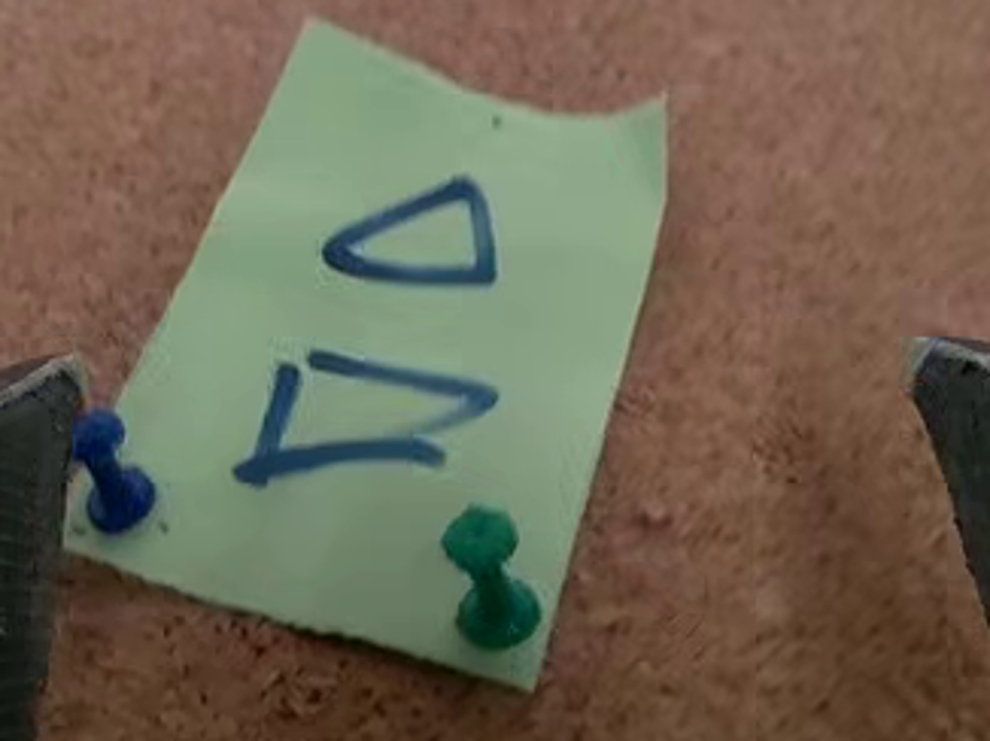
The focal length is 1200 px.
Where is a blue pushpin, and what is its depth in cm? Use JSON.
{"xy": [116, 478], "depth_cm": 12.0}
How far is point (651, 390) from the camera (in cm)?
13.1
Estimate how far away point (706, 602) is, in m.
0.114
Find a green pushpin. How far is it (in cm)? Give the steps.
Pixel: (487, 578)
Edge pixels: (464, 512), (509, 647)
Apparent size = sqrt((509 - 464)^2 + (647 - 512)^2) = 142 px
Physical size ≈ 1.3 cm
Distance = focal length * physical size / apparent size = 1200 * 1.3 / 142 = 11.0 cm
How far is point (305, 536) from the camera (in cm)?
12.0
